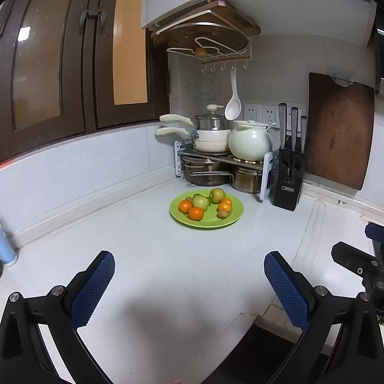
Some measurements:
(1) whats closer to the camera point column 279, row 195 or point column 214, row 164
Solution: Point column 279, row 195 is closer to the camera.
(2) Let me know the depth of the round green plate at column 234, row 216. Use cm.
Solution: Close to 49.2 cm.
(3) Can you tell me whether point column 288, row 74 or point column 324, row 87 is closer to the camera?
Solution: I'd say point column 324, row 87.
(4) How much distance separates the camera from point column 267, row 70 in cm?
Solution: Somewhere near 56.6 cm.
(5) Which of point column 313, row 199 and point column 74, row 90 is the camera farther from?
Solution: Point column 313, row 199 is further.
